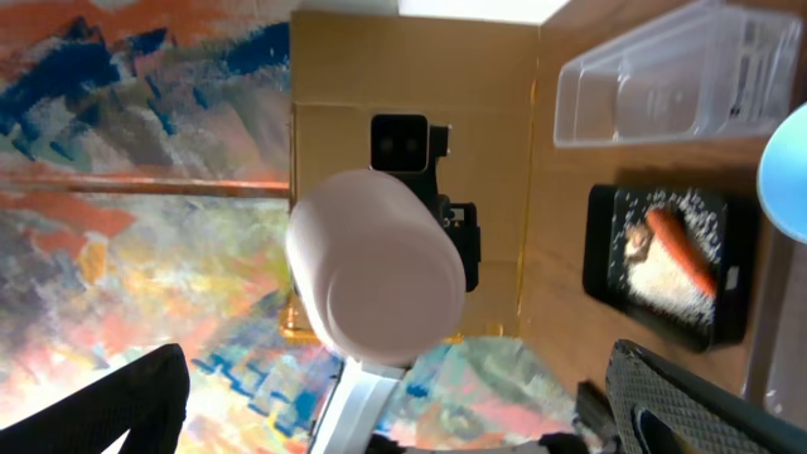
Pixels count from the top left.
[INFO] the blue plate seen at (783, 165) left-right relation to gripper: right
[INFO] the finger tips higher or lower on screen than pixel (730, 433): higher
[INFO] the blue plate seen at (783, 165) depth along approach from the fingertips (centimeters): 28.3
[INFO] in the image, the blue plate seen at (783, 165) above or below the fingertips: above
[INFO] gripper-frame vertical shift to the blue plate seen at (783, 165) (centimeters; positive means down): 3.1
